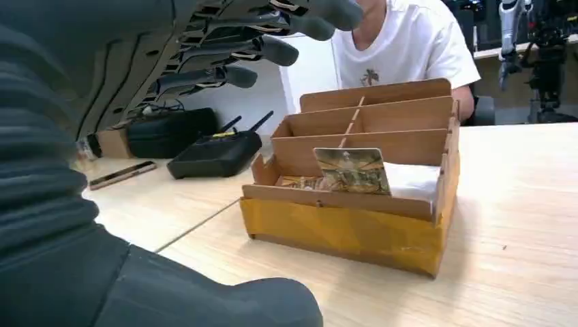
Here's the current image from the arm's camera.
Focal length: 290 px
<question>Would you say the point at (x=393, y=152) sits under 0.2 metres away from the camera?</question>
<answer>No.</answer>
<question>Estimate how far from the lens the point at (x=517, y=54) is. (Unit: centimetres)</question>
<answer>Approximately 142.1 centimetres.</answer>
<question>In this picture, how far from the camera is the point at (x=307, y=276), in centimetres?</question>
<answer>Approximately 26.0 centimetres.</answer>
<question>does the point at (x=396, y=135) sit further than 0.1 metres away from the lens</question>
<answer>Yes.</answer>
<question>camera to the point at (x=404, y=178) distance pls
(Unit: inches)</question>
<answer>Approximately 10.1 inches.</answer>
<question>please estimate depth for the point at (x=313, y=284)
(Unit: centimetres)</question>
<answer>Approximately 24.8 centimetres.</answer>
